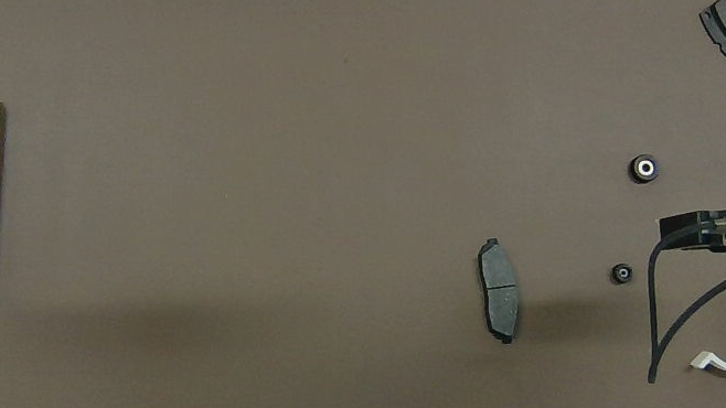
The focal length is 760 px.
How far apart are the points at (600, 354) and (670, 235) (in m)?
0.250
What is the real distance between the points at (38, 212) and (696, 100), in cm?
78.3
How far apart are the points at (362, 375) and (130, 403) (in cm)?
26.3
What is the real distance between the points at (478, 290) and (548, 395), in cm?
14.1
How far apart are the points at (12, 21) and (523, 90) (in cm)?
61.3
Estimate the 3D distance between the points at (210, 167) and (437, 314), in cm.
31.4
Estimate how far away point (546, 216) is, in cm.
88.4
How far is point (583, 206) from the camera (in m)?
0.883
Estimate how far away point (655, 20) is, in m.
0.915
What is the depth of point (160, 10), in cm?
91.1
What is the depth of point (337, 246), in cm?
87.2
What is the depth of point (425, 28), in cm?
91.2
